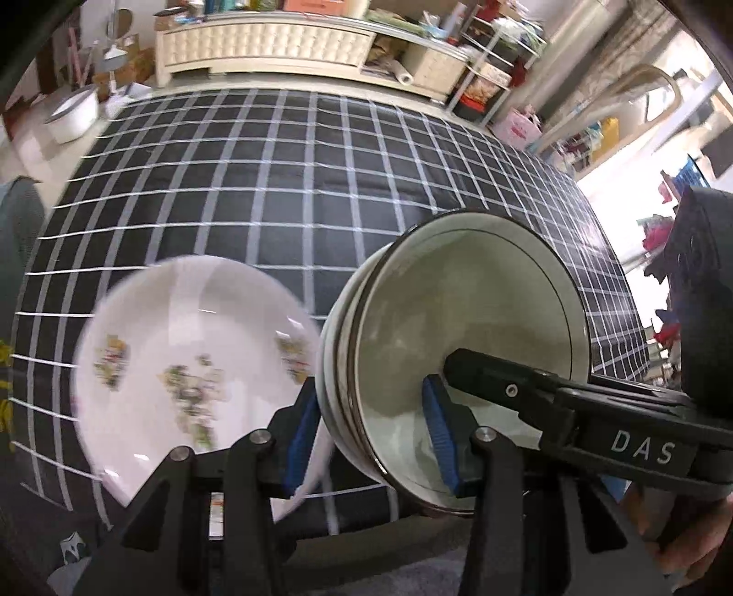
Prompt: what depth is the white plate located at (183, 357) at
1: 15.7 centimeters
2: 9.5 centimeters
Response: 1

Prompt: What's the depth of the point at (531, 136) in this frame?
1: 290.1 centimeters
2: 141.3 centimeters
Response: 2

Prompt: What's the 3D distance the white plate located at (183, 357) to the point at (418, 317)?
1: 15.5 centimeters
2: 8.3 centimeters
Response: 1

